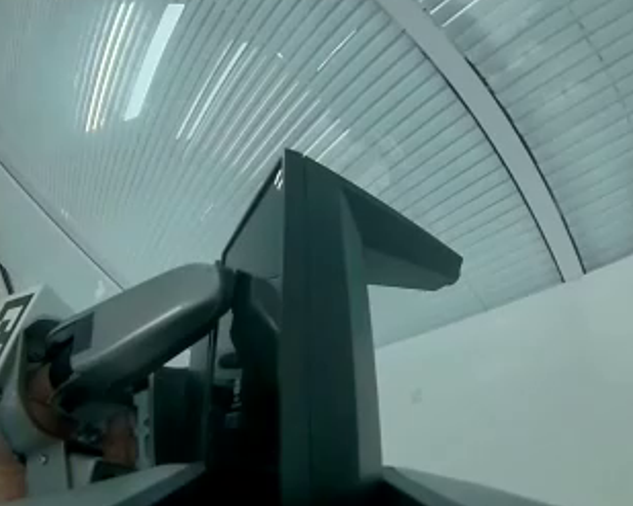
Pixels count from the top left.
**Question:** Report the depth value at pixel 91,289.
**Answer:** The range from the camera to pixel 91,289 is 44.6 in.

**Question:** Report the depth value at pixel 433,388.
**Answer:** The range from the camera to pixel 433,388 is 18.1 in.

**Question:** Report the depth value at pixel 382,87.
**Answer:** The range from the camera to pixel 382,87 is 17.4 in.

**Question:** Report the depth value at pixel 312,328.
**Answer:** The range from the camera to pixel 312,328 is 3.8 in.

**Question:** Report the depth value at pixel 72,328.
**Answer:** The range from the camera to pixel 72,328 is 4.7 in.

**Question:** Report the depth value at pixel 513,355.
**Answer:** The range from the camera to pixel 513,355 is 15.8 in.

